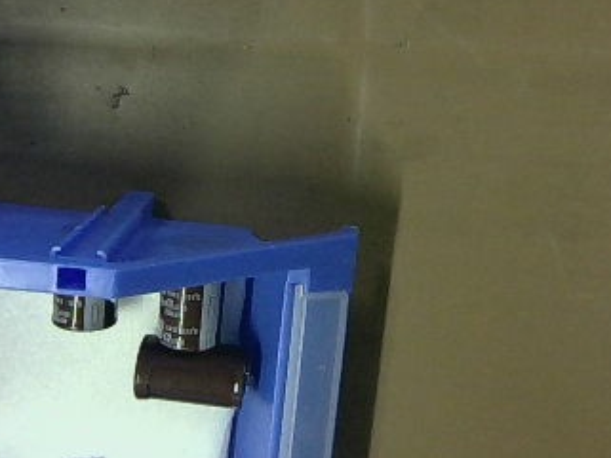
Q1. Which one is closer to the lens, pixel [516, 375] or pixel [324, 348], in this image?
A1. pixel [324, 348]

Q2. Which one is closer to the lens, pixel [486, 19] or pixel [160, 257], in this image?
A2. pixel [160, 257]

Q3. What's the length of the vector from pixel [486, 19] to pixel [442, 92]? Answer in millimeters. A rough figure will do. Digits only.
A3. 41

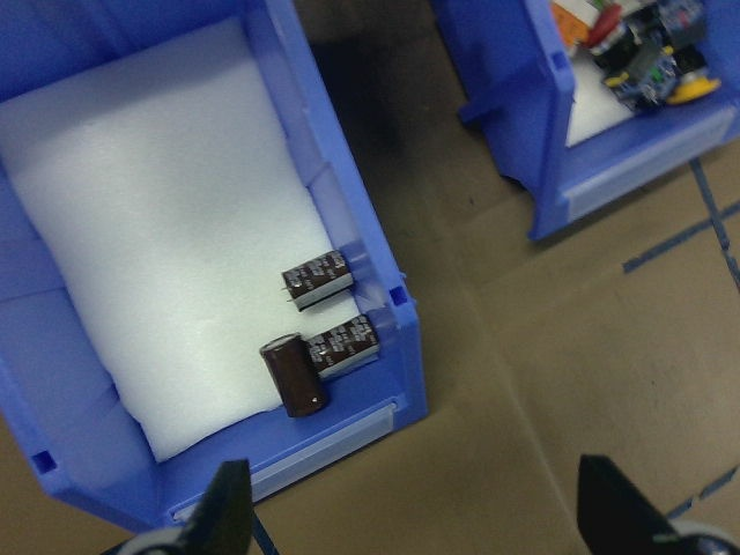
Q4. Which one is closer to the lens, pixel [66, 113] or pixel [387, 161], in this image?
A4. pixel [66, 113]

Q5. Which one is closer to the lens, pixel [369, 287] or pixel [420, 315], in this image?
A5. pixel [369, 287]

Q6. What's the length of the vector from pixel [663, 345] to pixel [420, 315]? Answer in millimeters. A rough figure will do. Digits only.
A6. 232

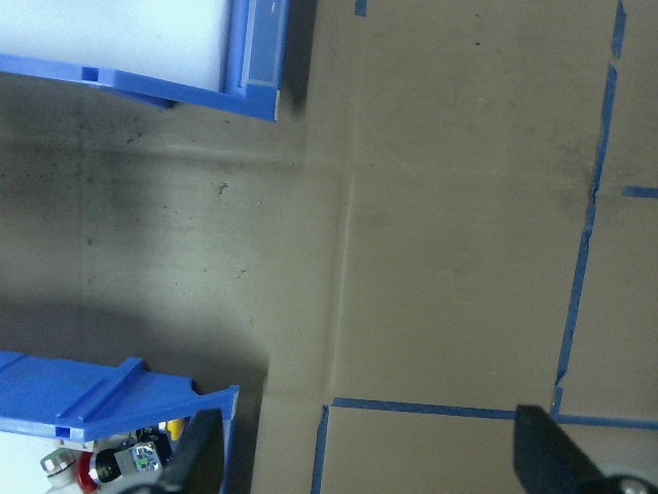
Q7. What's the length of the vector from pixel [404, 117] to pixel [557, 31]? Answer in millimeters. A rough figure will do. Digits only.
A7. 159

